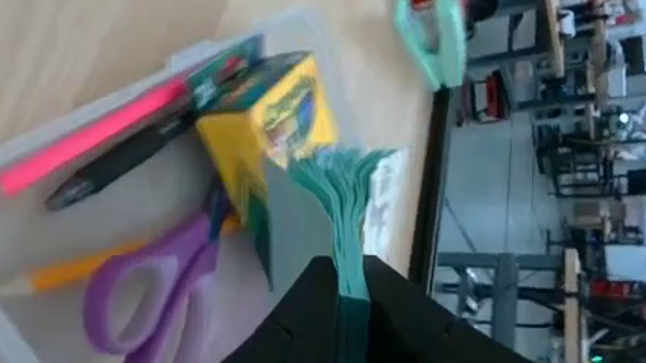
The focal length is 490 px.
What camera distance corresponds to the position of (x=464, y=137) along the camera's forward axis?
11.899ft

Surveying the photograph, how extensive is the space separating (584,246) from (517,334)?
207.8cm

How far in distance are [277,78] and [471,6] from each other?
20.57 inches

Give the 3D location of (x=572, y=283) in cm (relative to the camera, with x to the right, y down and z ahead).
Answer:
(109.2, 45.0, 221.9)

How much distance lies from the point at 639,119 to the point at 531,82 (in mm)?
1047

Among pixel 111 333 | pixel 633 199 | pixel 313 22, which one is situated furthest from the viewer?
pixel 633 199

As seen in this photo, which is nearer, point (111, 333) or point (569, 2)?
point (111, 333)

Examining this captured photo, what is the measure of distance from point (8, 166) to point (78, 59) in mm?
50

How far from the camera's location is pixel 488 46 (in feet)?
12.006

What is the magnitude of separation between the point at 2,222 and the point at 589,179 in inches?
188.82

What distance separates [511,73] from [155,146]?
3.762 metres

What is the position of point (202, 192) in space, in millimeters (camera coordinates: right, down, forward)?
(-57, 5, 231)

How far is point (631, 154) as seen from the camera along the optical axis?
13.461ft

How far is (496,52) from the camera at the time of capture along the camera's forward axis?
134.53 inches

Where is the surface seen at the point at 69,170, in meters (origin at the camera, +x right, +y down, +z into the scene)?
(-0.092, -0.004, 0.172)

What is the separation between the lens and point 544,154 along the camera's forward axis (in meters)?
4.859

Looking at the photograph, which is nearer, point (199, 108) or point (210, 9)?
point (199, 108)

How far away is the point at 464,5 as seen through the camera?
1.868ft

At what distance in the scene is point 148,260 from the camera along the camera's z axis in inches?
7.22

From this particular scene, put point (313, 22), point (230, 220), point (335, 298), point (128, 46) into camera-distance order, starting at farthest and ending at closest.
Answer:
1. point (313, 22)
2. point (230, 220)
3. point (128, 46)
4. point (335, 298)

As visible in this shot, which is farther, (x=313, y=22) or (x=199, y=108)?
(x=313, y=22)

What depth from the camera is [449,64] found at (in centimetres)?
50.4

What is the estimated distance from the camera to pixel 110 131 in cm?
17.5
